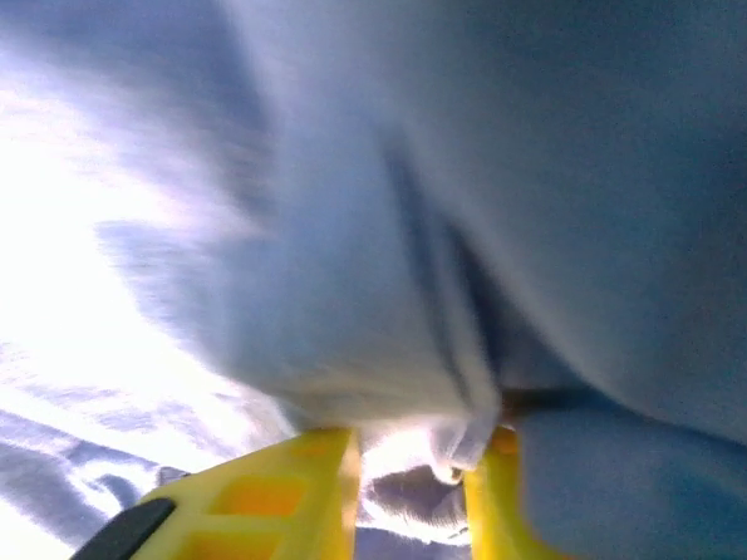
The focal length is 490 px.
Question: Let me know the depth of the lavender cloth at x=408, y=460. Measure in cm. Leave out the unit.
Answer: 9.1

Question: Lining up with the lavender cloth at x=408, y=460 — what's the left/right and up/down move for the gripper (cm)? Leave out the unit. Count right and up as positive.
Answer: [0.0, -0.1]

